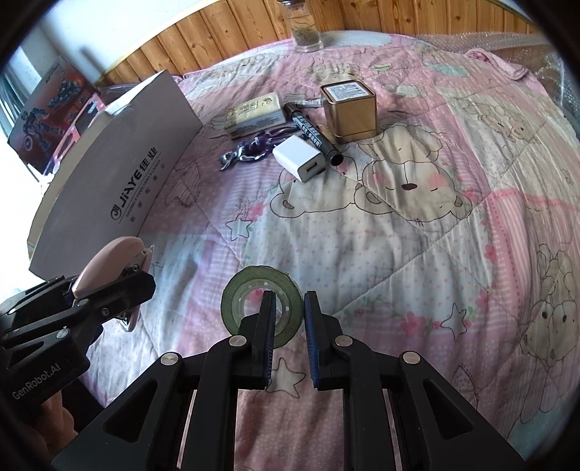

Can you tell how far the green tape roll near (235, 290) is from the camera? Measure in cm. Approximately 12.5 cm.
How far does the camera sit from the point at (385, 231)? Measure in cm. Approximately 15.8 cm.
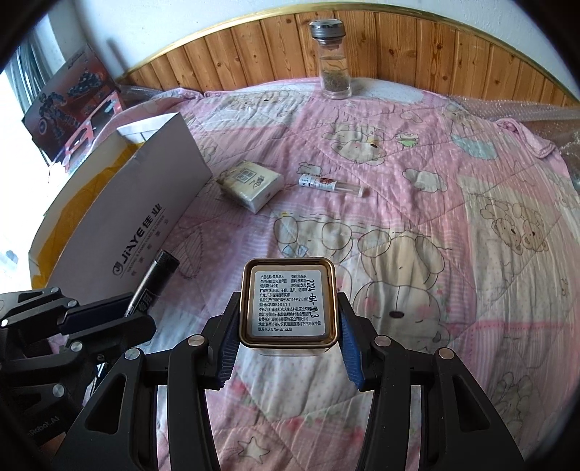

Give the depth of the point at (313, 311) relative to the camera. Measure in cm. Approximately 10.1 cm.
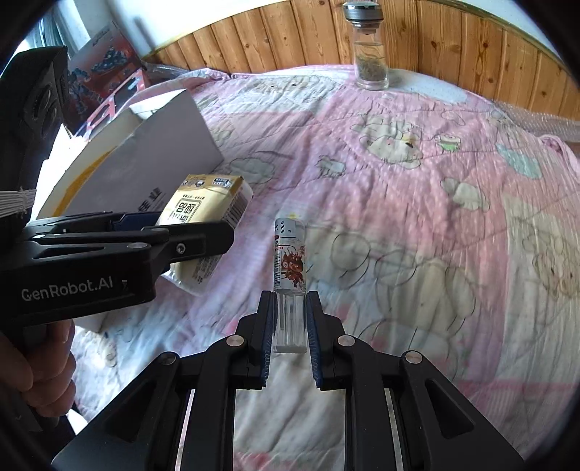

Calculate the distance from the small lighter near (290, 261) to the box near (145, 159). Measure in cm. Approximately 20.0 cm.
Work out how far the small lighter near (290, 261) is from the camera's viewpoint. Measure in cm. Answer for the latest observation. Approximately 12.6 cm.
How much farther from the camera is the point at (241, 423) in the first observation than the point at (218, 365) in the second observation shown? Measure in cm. 5.1 cm.
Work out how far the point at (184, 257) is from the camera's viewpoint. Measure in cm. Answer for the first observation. Approximately 20.0 cm.
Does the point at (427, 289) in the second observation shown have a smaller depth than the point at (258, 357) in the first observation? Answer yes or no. No.
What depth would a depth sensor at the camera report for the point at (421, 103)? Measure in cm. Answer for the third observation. Approximately 29.1 cm.
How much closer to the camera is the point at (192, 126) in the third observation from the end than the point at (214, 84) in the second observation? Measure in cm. 26.3 cm.
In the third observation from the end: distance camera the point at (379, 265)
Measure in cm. Approximately 14.8 cm.
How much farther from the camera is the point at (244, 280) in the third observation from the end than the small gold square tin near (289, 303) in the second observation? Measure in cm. 2.0 cm.
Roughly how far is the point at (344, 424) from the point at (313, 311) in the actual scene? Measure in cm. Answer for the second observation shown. Approximately 13.0 cm.
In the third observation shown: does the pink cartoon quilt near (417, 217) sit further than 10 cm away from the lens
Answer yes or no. Yes.
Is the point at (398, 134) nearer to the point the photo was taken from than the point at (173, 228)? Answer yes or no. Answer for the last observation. No.
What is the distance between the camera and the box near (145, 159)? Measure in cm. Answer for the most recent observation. Approximately 19.8 cm.
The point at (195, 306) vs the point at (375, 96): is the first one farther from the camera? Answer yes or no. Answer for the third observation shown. No.
